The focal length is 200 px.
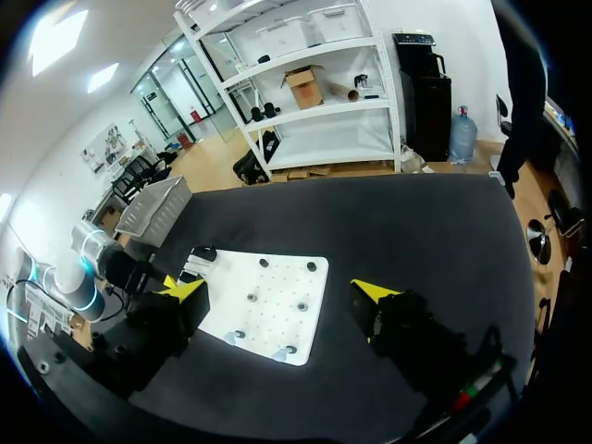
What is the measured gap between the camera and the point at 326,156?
1494mm

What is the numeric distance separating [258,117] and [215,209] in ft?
3.817

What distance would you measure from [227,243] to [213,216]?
11.4 centimetres

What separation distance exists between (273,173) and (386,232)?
160.8 centimetres

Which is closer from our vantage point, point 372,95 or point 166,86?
point 372,95

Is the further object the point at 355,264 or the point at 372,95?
the point at 372,95

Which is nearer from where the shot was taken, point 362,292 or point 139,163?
point 362,292

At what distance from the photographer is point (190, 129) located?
157.37 inches

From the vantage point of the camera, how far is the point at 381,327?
0.210ft

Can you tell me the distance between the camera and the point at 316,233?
0.320 m

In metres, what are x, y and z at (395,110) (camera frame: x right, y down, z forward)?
(0.688, -0.656, 0.946)

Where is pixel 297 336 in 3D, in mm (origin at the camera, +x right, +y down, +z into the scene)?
(16, 156, 219)

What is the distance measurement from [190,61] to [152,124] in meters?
2.065

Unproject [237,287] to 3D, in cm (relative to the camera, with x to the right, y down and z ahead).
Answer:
(-7.8, 11.8, 30.2)

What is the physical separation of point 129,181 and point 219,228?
3.650m

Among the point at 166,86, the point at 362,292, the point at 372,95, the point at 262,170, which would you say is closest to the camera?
the point at 362,292

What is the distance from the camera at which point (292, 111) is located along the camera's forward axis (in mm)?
1266

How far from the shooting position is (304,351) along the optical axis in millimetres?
203

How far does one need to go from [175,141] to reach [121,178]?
1744 millimetres

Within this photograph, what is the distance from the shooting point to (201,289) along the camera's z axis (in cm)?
9.5

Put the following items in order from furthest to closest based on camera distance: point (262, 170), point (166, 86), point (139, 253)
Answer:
point (166, 86) > point (262, 170) > point (139, 253)

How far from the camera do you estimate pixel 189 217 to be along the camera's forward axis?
0.511 metres

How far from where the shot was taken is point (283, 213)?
0.381 metres
